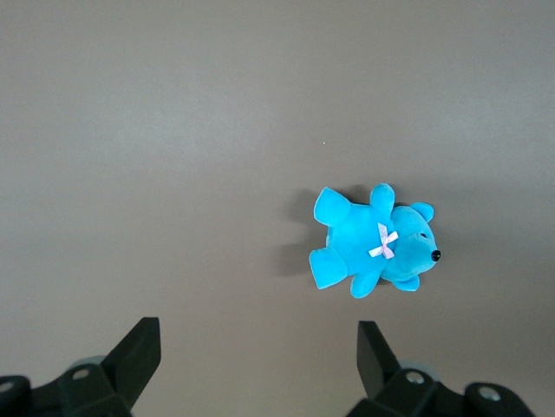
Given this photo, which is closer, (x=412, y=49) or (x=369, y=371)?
(x=369, y=371)

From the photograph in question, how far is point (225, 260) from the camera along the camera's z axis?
22.36 inches

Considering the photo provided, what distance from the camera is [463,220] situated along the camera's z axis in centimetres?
53.2

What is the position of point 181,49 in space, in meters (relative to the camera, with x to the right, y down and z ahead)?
(-0.150, -0.251, 0.512)

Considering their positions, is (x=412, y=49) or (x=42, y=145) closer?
(x=412, y=49)

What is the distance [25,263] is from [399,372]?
0.686 m

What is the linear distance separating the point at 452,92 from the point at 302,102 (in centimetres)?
22.5

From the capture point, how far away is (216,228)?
55.9cm

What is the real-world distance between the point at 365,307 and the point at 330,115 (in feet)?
1.054

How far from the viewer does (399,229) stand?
1.712 ft

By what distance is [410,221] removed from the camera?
0.523m

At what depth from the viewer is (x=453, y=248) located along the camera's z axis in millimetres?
540

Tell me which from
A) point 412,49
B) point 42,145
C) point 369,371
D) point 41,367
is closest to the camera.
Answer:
point 369,371

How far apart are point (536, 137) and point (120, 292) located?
2.361 ft

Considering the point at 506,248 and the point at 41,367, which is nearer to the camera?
the point at 506,248

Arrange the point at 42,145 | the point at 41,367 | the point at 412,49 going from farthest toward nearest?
the point at 41,367
the point at 42,145
the point at 412,49

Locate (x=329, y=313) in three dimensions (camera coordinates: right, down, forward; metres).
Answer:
(0.084, 0.171, 0.573)

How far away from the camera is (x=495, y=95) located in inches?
19.64

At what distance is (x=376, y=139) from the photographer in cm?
51.8

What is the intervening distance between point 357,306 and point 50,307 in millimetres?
545

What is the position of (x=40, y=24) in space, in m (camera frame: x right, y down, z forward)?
(-0.369, -0.290, 0.517)

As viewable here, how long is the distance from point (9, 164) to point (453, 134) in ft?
2.362

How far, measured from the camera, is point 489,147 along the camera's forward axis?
51.2 centimetres
